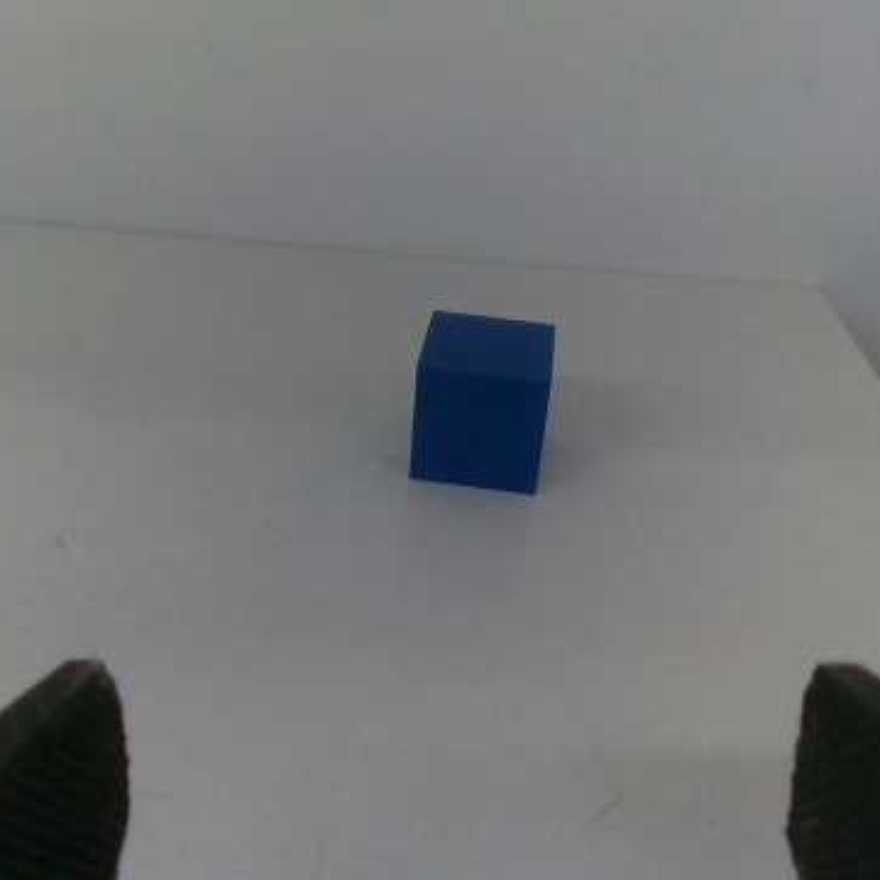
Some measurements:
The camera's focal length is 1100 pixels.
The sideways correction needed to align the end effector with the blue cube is 0.02 meters to the right.
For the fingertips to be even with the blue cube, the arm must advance 0.30 meters.
